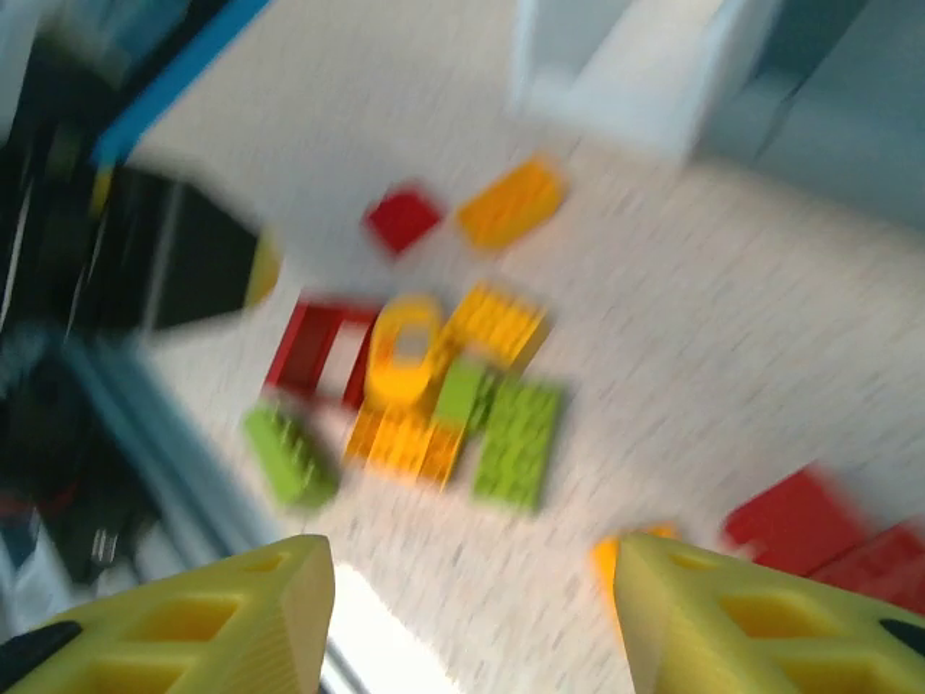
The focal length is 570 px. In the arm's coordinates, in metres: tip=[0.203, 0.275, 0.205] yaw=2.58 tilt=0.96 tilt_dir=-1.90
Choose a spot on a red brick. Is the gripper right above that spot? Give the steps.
Red brick: pixel (402, 217)
Where the gripper would land: (605, 605)
Offset right in the picture ≈ -0.099 m
Offset up in the picture ≈ 0.231 m
Picture right, in the arm's axes = (cos(yaw), sin(yaw)) = (cos(2.58), sin(2.58)) = (-0.846, 0.533)
Picture up, in the arm's axes = (-sin(yaw), cos(yaw)) = (-0.533, -0.846)
Move = offset right × picture right + offset up × picture up = -0.099 × (-0.846, 0.533) + 0.231 × (-0.533, -0.846) = (-0.039, -0.248) m
Goal = tip + move = (0.203, 0.275) + (-0.039, -0.248) = (0.164, 0.027) m
Distance to move = √((-0.039)² + (-0.248)²) = 0.251 m
Lined up (within 0.02 m)? 0.251 ≥ 0.02, so no
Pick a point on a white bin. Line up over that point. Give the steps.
White bin: pixel (636, 73)
Where the gripper would land: (605, 605)
Offset right in the picture ≈ 0.059 m
Offset up in the picture ≈ 0.316 m
Picture right, in the arm's axes = (cos(yaw), sin(yaw)) = (cos(2.58), sin(2.58)) = (-0.846, 0.533)
Picture up, in the arm's axes = (-sin(yaw), cos(yaw)) = (-0.533, -0.846)
Move = offset right × picture right + offset up × picture up = 0.059 × (-0.846, 0.533) + 0.316 × (-0.533, -0.846) = (-0.218, -0.236) m
Goal = tip + move = (0.203, 0.275) + (-0.218, -0.236) = (-0.015, 0.039) m
Distance to move = √((-0.218)² + (-0.236)²) = 0.321 m
Lined up before the move (within 0.02 m)? 0.321 ≥ 0.02, so no
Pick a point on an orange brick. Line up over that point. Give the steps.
Orange brick: pixel (509, 203)
Where the gripper would land: (605, 605)
Offset right in the picture ≈ -0.027 m
Offset up in the picture ≈ 0.218 m
Picture right, in the arm's axes = (cos(yaw), sin(yaw)) = (cos(2.58), sin(2.58)) = (-0.846, 0.533)
Picture up, in the arm's axes = (-sin(yaw), cos(yaw)) = (-0.533, -0.846)
Move = offset right × picture right + offset up × picture up = -0.027 × (-0.846, 0.533) + 0.218 × (-0.533, -0.846) = (-0.093, -0.199) m
Goal = tip + move = (0.203, 0.275) + (-0.093, -0.199) = (0.110, 0.076) m
Distance to move = √((-0.093)² + (-0.199)²) = 0.220 m
Lined up before the move (within 0.02 m)? 0.220 ≥ 0.02, so no
